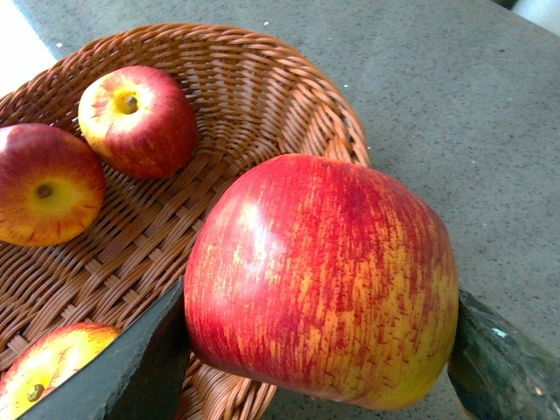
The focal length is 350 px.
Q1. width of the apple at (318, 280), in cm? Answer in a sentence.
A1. To fit around the apple at (318, 280), the fingers should spread 6.2 centimetres.

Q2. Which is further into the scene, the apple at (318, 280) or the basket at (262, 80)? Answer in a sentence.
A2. For the apple at (318, 280) versus the basket at (262, 80), the deeper object is the basket.

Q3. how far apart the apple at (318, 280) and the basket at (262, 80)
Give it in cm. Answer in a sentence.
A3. Taking depth into account, the apple at (318, 280) and the basket at (262, 80) are 21.4 centimetres apart.

